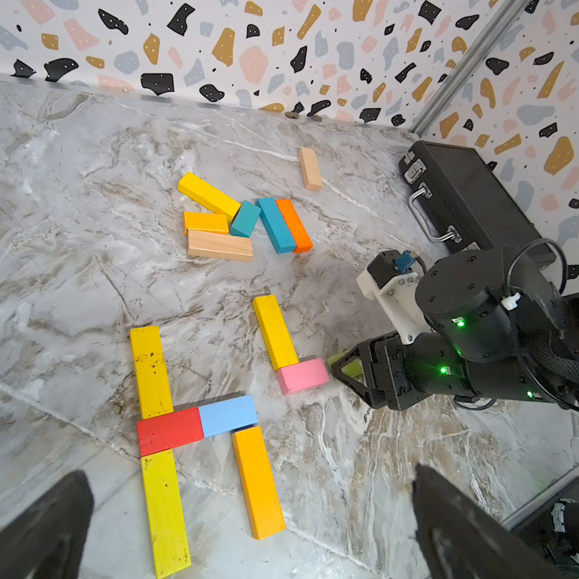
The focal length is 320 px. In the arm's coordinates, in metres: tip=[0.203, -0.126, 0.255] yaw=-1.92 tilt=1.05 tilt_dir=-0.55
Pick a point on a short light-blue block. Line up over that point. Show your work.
Short light-blue block: at (227, 416)
Spot straight below the gripper: (160, 503)
Error right in the picture ~ 0.057 m
Error up in the picture ~ 0.073 m
Picture right, in the arm's axes = (cos(yaw), sin(yaw)) = (cos(-1.92), sin(-1.92)) = (-0.342, -0.940)
Picture up, in the arm's axes = (-sin(yaw), cos(yaw)) = (0.940, -0.342)
Move = error right * picture right + error up * picture up = 0.057 * (-0.342, -0.940) + 0.073 * (0.940, -0.342) = (0.049, -0.079) m
New position = tip + move = (0.203, -0.126) + (0.049, -0.079) = (0.252, -0.205) m
Length of the move = sqrt(0.049**2 + (-0.079)**2) = 0.093 m
Already lined up (within 0.02 m)? 0.093 >= 0.02, so no
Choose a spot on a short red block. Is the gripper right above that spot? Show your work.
Short red block: at (169, 432)
Spot straight below the gripper: (160, 503)
Error right in the picture ~ 0.000 m
Error up in the picture ~ 0.055 m
Picture right, in the arm's axes = (cos(yaw), sin(yaw)) = (cos(-1.92), sin(-1.92)) = (-0.342, -0.940)
Picture up, in the arm's axes = (-sin(yaw), cos(yaw)) = (0.940, -0.342)
Move = error right * picture right + error up * picture up = 0.000 * (-0.342, -0.940) + 0.055 * (0.940, -0.342) = (0.052, -0.019) m
New position = tip + move = (0.203, -0.126) + (0.052, -0.019) = (0.255, -0.145) m
Length of the move = sqrt(0.052**2 + (-0.019)**2) = 0.055 m
Lined up (within 0.02 m)? 0.055 >= 0.02, so no
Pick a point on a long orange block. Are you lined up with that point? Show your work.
Long orange block: at (259, 482)
Spot straight below the gripper: (160, 503)
Error right in the picture ~ 0.092 m
Error up in the picture ~ 0.017 m
Picture right, in the arm's axes = (cos(yaw), sin(yaw)) = (cos(-1.92), sin(-1.92)) = (-0.342, -0.940)
Picture up, in the arm's axes = (-sin(yaw), cos(yaw)) = (0.940, -0.342)
Move = error right * picture right + error up * picture up = 0.092 * (-0.342, -0.940) + 0.017 * (0.940, -0.342) = (-0.015, -0.092) m
New position = tip + move = (0.203, -0.126) + (-0.015, -0.092) = (0.188, -0.218) m
Length of the move = sqrt((-0.015)**2 + (-0.092)**2) = 0.093 m
Lined up (within 0.02 m)? 0.093 >= 0.02, so no
